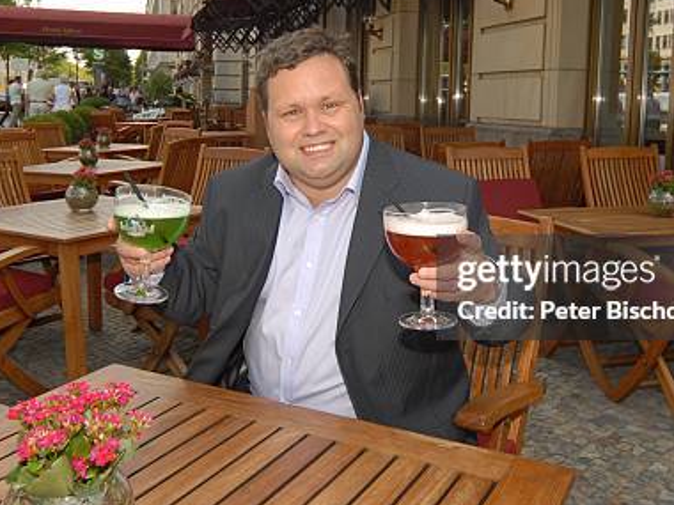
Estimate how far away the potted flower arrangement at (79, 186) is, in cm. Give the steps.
Endpoints: (81, 165), (81, 213)
Real size ~ 26.8 cm
Apparent size = 213 - 165 = 48 px
Focal length ~ 760 px
Distance = focal length * real size / apparent size = 760 * 26.8 / 48 = 424.3 cm
